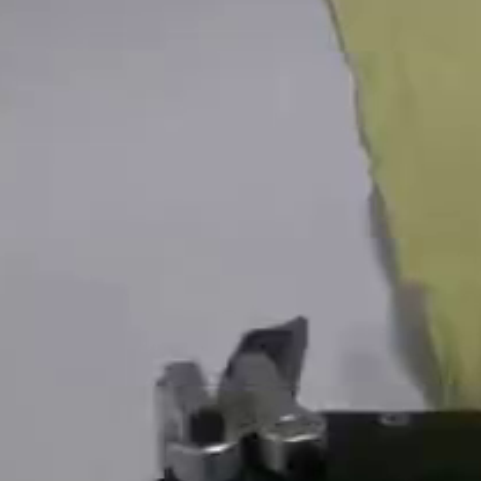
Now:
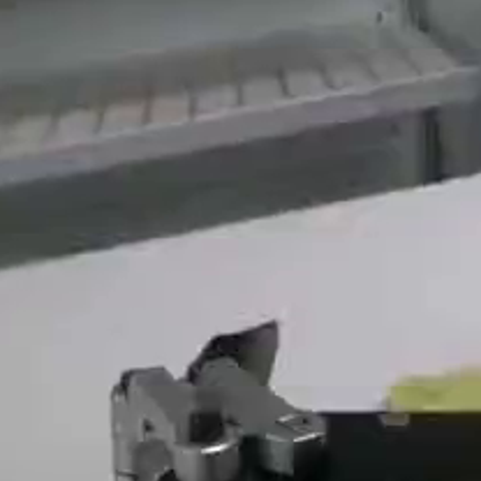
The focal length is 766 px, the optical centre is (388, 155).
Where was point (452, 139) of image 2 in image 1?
out of view
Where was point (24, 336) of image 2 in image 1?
out of view
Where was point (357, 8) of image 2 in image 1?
out of view
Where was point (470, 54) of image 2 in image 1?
out of view
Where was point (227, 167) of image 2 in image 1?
out of view
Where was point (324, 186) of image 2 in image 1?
out of view
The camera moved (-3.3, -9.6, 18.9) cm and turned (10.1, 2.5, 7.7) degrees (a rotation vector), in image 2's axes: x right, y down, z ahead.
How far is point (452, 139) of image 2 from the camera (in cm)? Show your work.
Match in image 1: out of view, so can't triangulate
Depth ≈ 132.8 cm
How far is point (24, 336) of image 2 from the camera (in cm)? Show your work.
Match in image 1: out of view, so can't triangulate
Depth ≈ 38.8 cm
